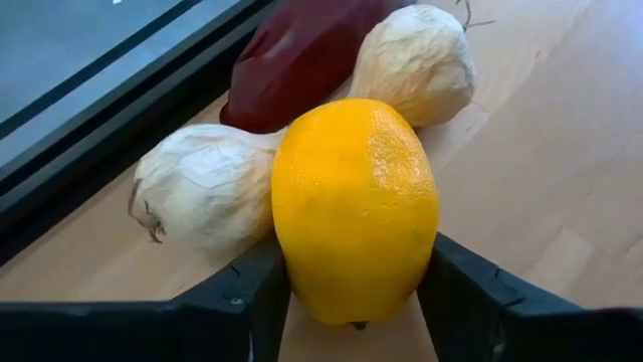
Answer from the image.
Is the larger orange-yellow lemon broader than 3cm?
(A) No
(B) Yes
(B) Yes
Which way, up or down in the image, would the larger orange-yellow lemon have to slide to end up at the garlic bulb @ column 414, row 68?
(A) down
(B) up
(B) up
